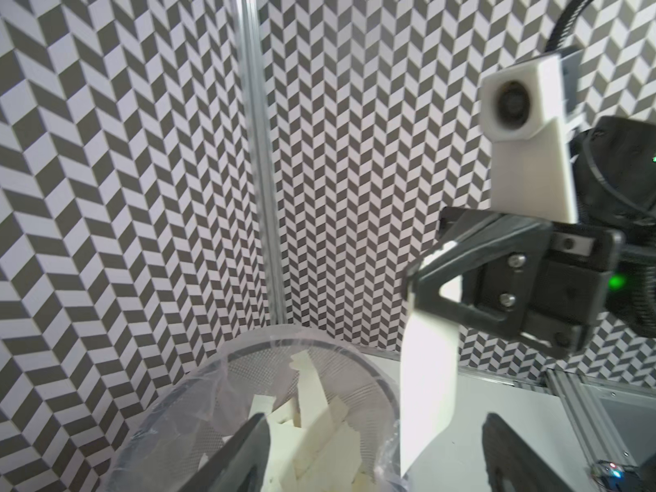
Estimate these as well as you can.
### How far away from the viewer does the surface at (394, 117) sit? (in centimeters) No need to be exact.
51 centimeters

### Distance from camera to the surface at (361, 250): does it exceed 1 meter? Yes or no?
no

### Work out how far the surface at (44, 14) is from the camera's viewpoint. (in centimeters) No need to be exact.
29 centimeters

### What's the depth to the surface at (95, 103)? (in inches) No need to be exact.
13 inches

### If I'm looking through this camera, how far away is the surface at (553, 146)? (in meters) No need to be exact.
0.13 meters

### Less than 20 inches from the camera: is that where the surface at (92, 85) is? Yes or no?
yes

